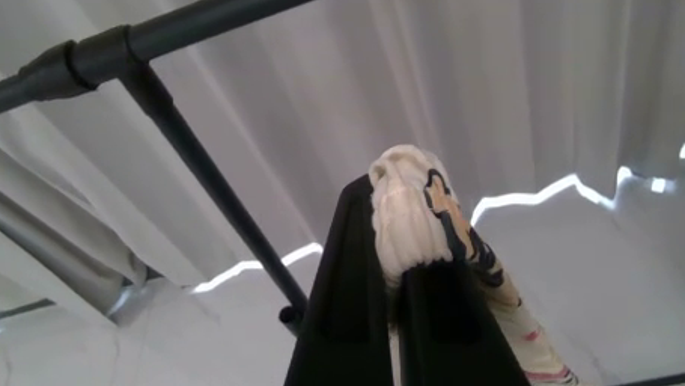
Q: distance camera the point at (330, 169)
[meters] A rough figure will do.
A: 1.4 m.
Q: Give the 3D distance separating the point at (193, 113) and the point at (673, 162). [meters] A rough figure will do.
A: 1.3 m.
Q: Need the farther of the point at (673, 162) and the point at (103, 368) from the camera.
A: The point at (103, 368).
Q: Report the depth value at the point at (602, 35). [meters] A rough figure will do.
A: 1.1 m.
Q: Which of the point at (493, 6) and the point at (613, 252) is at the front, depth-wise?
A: The point at (493, 6).
